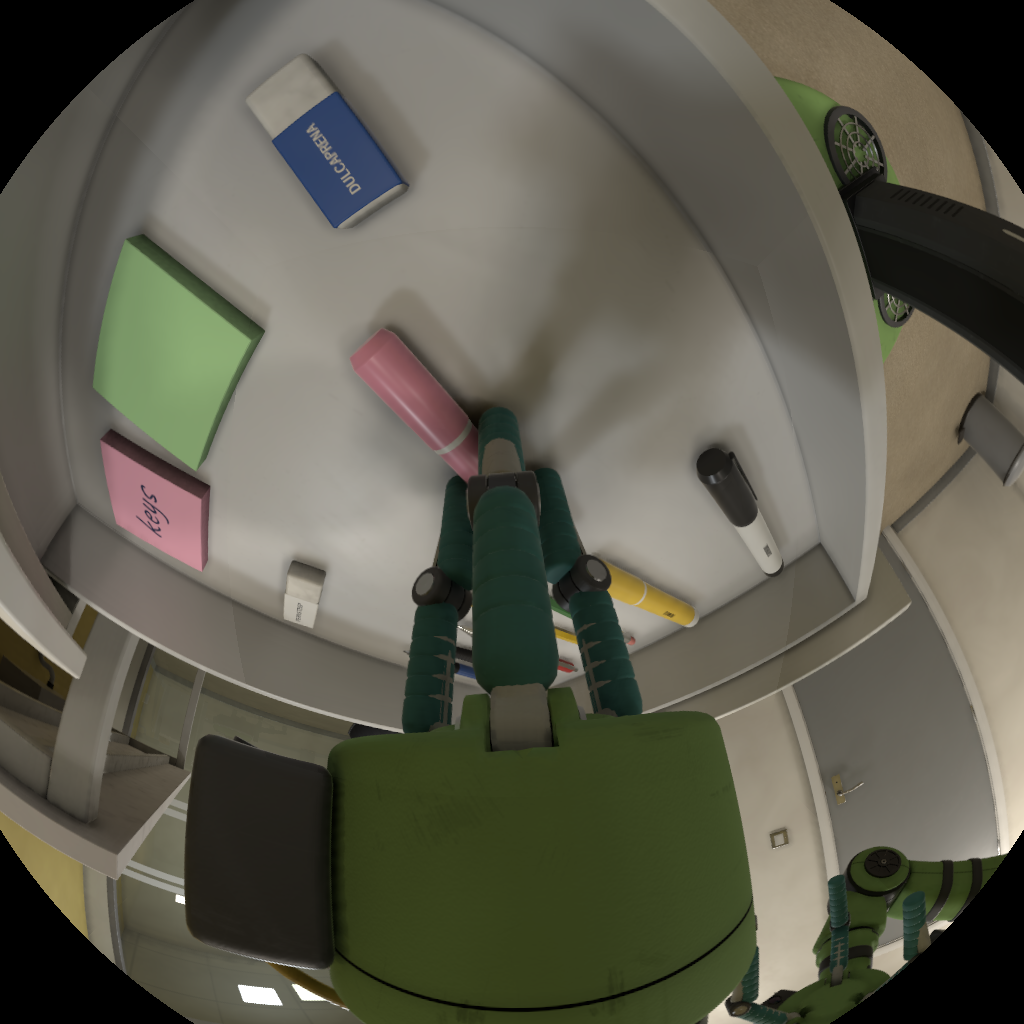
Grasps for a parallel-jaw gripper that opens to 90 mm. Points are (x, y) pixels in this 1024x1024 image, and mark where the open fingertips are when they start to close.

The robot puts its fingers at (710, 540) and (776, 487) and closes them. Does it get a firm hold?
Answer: Yes

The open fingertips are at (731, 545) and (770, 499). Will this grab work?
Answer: Yes

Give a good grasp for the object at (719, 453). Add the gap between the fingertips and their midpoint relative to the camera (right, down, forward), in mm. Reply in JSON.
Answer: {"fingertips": [[720, 538], [772, 501]], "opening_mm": 38, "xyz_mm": [134, 5, 177]}

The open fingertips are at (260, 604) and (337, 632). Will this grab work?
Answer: No

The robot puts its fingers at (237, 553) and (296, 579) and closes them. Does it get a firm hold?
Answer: No

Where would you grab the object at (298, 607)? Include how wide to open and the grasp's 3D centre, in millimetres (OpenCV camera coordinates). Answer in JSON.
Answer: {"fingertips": [[272, 580], [336, 602]], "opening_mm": 44, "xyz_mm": [-130, 50, 198]}

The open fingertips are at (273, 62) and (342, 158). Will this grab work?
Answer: No

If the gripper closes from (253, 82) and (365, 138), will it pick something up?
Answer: No

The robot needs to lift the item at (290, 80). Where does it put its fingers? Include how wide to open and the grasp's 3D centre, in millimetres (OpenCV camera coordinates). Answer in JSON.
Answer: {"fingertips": [[271, 188], [397, 95]], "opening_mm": 46, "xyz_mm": [-51, -104, 53]}

